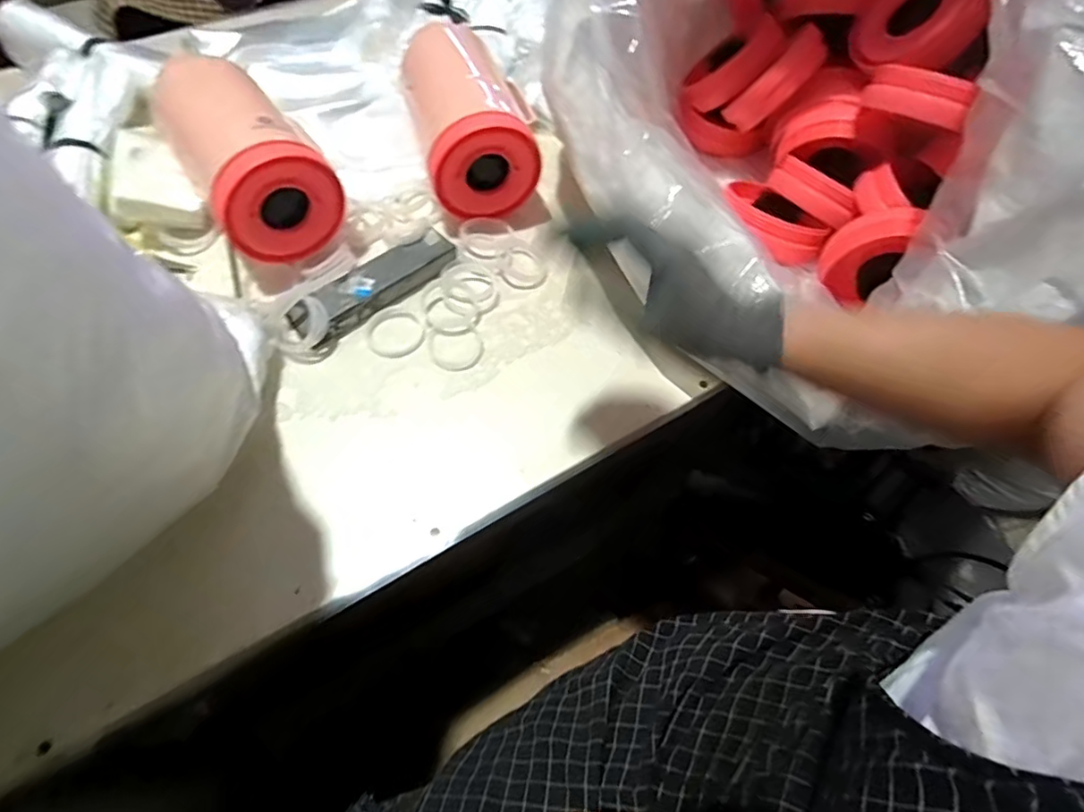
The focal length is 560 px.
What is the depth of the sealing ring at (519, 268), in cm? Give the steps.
Opposite edges: (497, 268), (546, 268)
True size ≈ 5.9 cm
Size in the image = 546 − 497 = 49 px
Depth = focal length × true size ÷ size in the image = 560 × 5.9 ÷ 49 = 67.4 cm
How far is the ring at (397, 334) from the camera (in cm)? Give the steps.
Opposite edges: (365, 331), (426, 331)
True size ≈ 6.8 cm
Size in the image = 426 − 365 = 61 px
Depth = focal length × true size ÷ size in the image = 560 × 6.8 ÷ 61 = 62.4 cm
